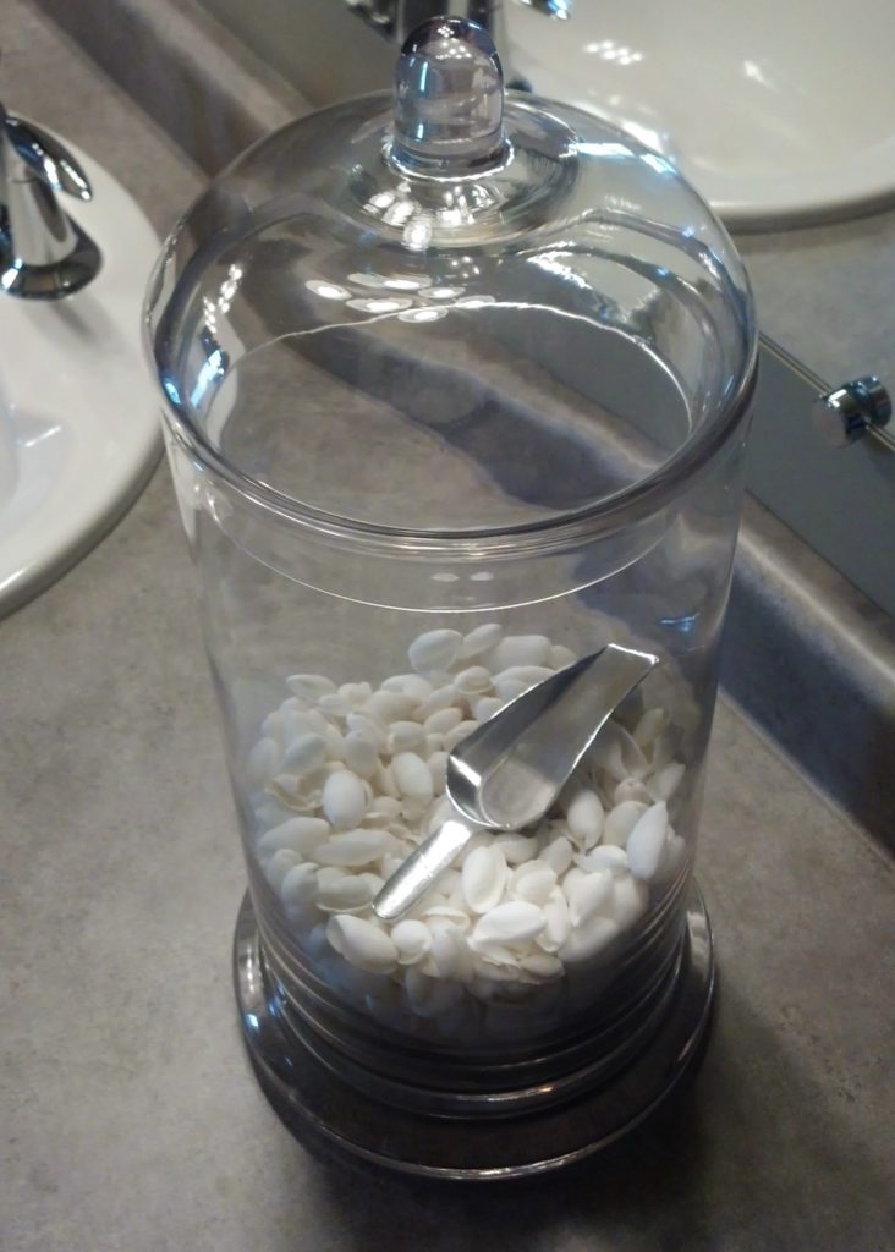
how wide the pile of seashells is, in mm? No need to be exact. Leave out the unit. 119
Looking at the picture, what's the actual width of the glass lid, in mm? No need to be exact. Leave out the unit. 163
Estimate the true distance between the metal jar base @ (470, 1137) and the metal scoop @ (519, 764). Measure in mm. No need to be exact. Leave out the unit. 114
